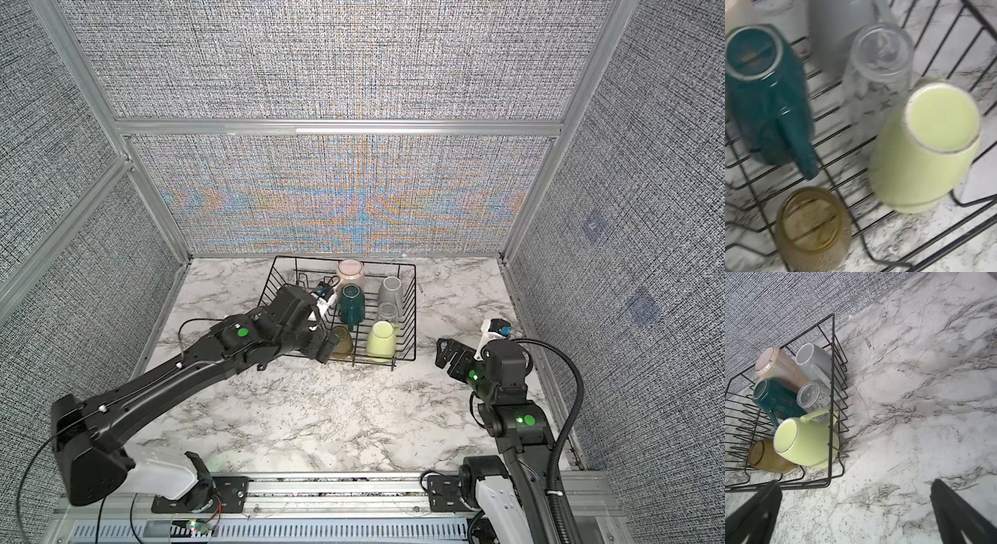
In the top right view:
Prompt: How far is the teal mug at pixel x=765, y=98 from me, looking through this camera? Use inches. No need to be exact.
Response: 9 inches.

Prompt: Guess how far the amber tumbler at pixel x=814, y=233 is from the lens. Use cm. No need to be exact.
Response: 21 centimeters.

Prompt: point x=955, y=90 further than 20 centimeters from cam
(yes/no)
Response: Yes.

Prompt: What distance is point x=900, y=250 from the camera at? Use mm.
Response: 316 millimeters.

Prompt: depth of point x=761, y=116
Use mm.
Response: 239 millimeters.

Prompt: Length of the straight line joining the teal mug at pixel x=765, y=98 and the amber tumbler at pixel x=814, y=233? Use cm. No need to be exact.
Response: 10 centimeters.

